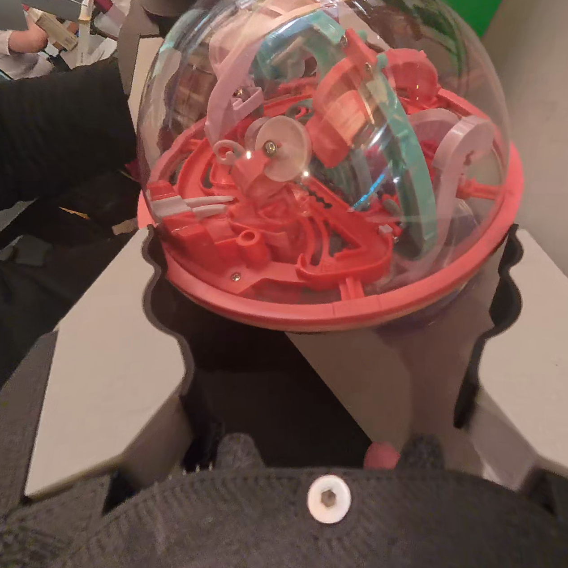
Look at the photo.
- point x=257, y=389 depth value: 25.6cm.
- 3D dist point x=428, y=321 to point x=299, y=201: 12.7cm.
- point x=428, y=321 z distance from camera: 20.1cm.
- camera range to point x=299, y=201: 11.3cm.
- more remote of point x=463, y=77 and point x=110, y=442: Point x=463, y=77.
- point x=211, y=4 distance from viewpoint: 12.3cm.
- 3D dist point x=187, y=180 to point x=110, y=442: 8.8cm.
